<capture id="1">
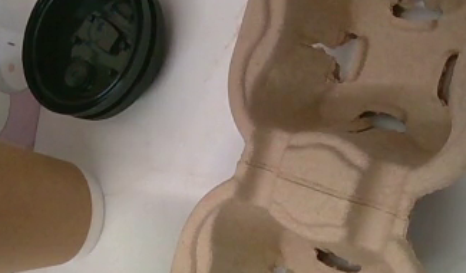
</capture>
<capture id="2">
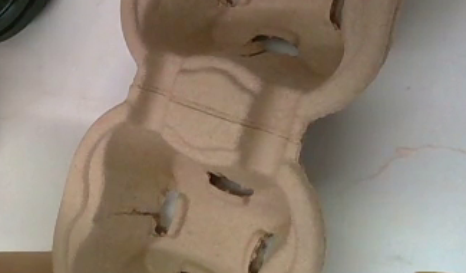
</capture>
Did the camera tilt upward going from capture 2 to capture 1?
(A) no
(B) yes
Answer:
B
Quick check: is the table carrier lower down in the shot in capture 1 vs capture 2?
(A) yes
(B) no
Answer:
A
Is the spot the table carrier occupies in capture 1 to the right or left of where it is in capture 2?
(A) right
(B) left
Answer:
A
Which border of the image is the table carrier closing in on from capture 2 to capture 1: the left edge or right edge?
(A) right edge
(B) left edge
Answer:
A
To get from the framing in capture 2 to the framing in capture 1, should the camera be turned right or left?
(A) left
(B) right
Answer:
A
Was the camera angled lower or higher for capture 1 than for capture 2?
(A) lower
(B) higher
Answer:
B
